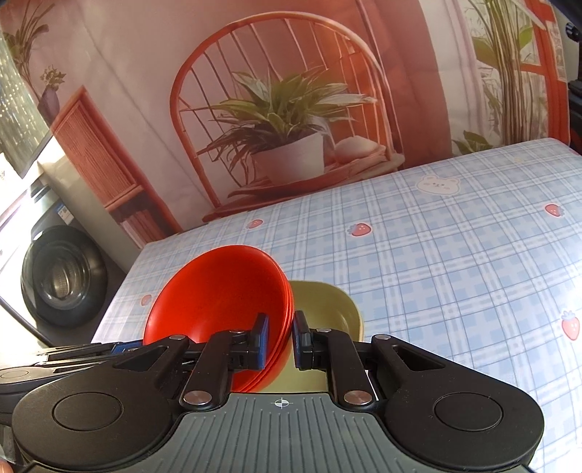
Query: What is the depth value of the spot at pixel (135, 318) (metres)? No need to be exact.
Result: About 0.40m from the camera.
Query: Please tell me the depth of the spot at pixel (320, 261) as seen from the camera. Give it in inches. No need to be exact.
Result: It's 13in away.
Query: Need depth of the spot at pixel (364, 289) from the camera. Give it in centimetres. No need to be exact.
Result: Roughly 27cm.
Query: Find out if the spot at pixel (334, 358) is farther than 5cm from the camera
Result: yes
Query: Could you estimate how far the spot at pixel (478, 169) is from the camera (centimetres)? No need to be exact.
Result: Approximately 31cm.
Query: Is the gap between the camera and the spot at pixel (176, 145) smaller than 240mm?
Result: no
